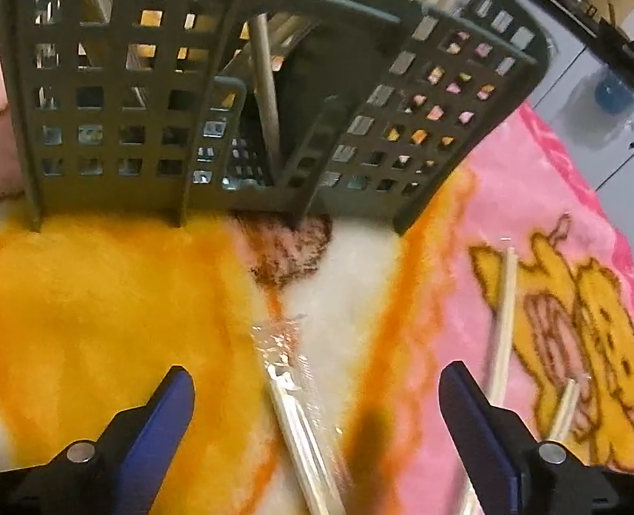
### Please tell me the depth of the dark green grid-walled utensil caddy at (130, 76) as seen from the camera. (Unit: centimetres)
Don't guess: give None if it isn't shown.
approx. 9.4 centimeters

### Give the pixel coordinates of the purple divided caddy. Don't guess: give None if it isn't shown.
None

